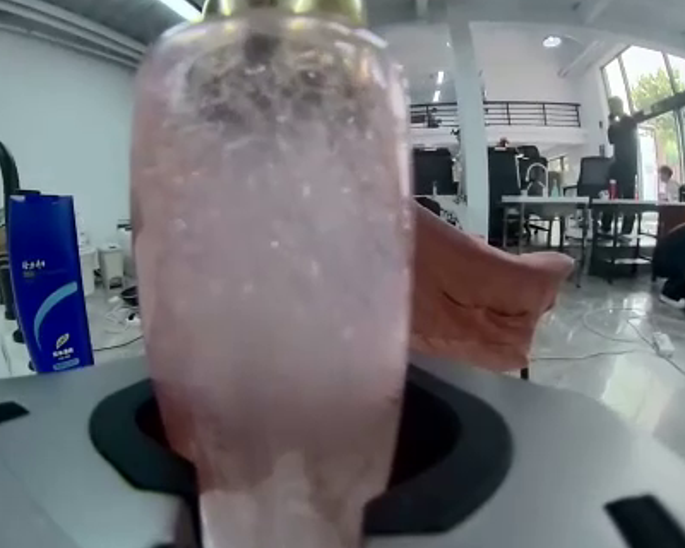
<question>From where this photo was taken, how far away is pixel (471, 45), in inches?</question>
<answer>Close to 73.8 in.</answer>
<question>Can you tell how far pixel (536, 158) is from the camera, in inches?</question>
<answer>Maybe 97.1 in.</answer>
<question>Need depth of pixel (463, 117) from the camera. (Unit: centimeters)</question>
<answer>214.4 cm or so.</answer>
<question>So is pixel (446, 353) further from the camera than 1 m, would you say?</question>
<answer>No</answer>
